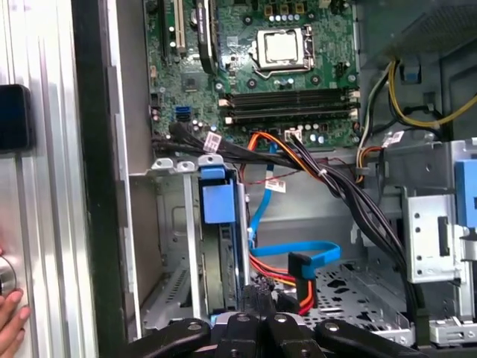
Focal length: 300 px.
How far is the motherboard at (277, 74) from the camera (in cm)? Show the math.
Actual span ≈ 24.2 cm
Endpoints: (150, 74), (357, 74)
Apparent span = 357 − 150 = 207 px
Depth = focal length × actual span ÷ apparent span = 300 × 24.2 ÷ 207 = 35.1 cm
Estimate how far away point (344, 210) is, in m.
0.369
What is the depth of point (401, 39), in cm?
27.9
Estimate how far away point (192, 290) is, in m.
0.212
